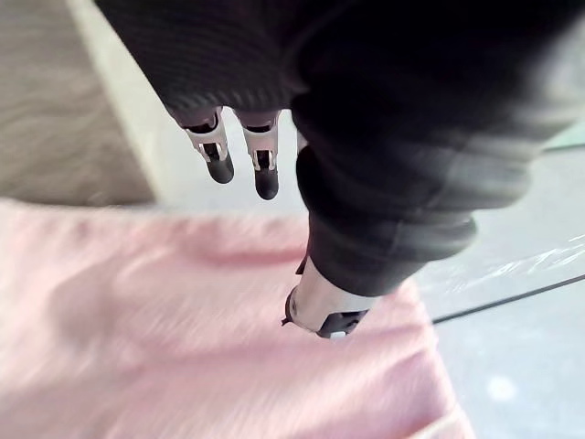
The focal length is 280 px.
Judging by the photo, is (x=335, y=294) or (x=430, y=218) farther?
(x=335, y=294)

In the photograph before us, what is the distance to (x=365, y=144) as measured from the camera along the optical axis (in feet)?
0.187

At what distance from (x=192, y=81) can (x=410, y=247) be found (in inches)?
3.14

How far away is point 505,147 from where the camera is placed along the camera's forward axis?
0.056 metres

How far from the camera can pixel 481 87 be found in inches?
1.85

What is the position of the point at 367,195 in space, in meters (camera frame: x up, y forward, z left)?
(0.008, 0.064, -0.015)

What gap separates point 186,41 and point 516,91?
7.3 centimetres

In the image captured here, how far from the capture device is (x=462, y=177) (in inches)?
2.41

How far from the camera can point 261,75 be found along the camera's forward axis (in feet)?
0.237

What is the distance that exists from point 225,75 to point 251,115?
44 millimetres

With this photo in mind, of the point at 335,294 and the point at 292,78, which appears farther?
the point at 335,294

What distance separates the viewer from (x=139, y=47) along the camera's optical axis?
7.1 centimetres

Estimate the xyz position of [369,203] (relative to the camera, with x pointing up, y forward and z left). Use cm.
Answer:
(0.6, 6.6, -1.6)

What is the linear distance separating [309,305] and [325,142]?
0.212ft

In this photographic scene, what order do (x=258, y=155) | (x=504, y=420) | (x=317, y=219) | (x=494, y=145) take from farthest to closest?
(x=504, y=420) > (x=258, y=155) > (x=317, y=219) > (x=494, y=145)

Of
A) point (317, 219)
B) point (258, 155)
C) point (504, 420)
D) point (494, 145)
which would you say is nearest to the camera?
point (494, 145)

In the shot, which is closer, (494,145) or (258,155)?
(494,145)

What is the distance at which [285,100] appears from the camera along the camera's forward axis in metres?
0.080

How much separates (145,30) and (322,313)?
9.9 centimetres

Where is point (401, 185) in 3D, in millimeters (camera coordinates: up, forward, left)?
(10, 60, -22)

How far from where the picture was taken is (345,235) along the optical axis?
0.239ft

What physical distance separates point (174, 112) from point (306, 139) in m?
0.065

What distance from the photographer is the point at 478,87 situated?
0.047 m
